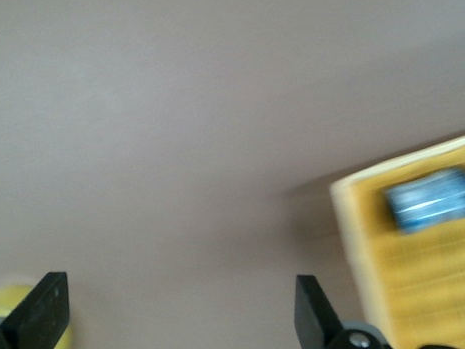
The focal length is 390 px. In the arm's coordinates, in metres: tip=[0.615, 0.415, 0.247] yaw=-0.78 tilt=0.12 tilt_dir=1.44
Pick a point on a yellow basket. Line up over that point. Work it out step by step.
Yellow basket: pixel (447, 283)
Spot straight below the gripper: (216, 193)
Offset right in the picture ≈ 0.239 m
Offset up in the picture ≈ -0.095 m
Picture right, in the arm's axes = (cos(yaw), sin(yaw)) = (cos(-0.78), sin(-0.78)) = (0.711, -0.703)
Picture up, in the arm's axes = (-sin(yaw), cos(yaw)) = (0.703, 0.711)
Move = offset right * picture right + offset up * picture up = 0.239 * (0.711, -0.703) + (-0.095) * (0.703, 0.711) = (0.103, -0.236) m
Goal = tip + move = (0.615, 0.415) + (0.103, -0.236) = (0.718, 0.179) m
Distance to move = sqrt(0.103^2 + (-0.236)^2) = 0.257 m
Lined up to begin with (within 0.02 m)? 0.257 >= 0.02, so no
